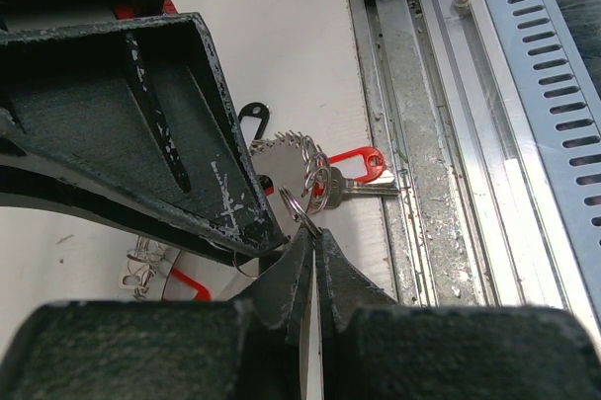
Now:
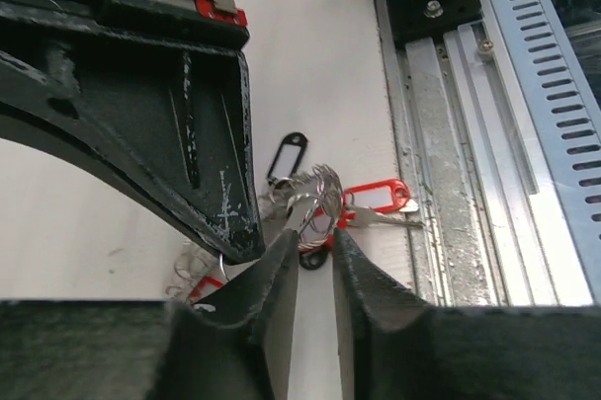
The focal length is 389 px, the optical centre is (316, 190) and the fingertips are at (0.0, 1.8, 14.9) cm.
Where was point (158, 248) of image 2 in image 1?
[112, 233]
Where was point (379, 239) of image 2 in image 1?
[353, 212]
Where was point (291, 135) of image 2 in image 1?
[250, 106]
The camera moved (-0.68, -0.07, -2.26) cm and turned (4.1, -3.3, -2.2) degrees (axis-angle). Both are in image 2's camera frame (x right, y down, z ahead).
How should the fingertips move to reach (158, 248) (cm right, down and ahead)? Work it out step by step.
Same point in image 1: (112, 233)
Lens distortion: small
Corrected for the turn = (112, 233) rotated by (-4.1, 3.3, 2.2) degrees = (136, 252)
Disparity in x = 136 - 158 = -22 px
Pixels from centre = 136 - 316 = -180 px
Depth = (focal length * move right - pixels from centre * move ahead) / disparity = (389 * (-0.68) - (-180) * (-2.26)) / (-22) = (-264.52 - 406.8) / (-22) = -671.32 / (-22) = 30.5 cm
Right of the camera = (x - centre x) * depth / focal length = (158 - 316) * 30.5 / 389 = -12.4 cm
Down from the camera = (y - centre y) * depth / focal length = (248 - 190) * 30.5 / 389 = 4.5 cm
Offset = (right, down, depth) - fingertips = (-12.4, 4.5, 30.5) - (0.0, 1.8, 14.9) = (-12.4, 2.7, 15.6) cm
Between the fingers? no
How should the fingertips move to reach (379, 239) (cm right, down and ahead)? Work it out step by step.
Same point in image 1: (353, 212)
Lens distortion: small
Corrected for the turn = (353, 212) rotated by (-4.1, 3.3, 2.2) degrees = (375, 242)
Disparity in x = 375 - 379 = -4 px, too small to triangulate
Depth ≈ 24.7 cm
Right of the camera = (x - centre x) * depth / focal length = (379 - 316) * 24.7 / 389 = 4.0 cm
Down from the camera = (y - centre y) * depth / focal length = (239 - 190) * 24.7 / 389 = 3.1 cm
Offset = (right, down, depth) - fingertips = (4.0, 3.1, 24.7) - (0.0, 1.8, 14.9) = (4.0, 1.3, 9.8) cm
Between the fingers? no
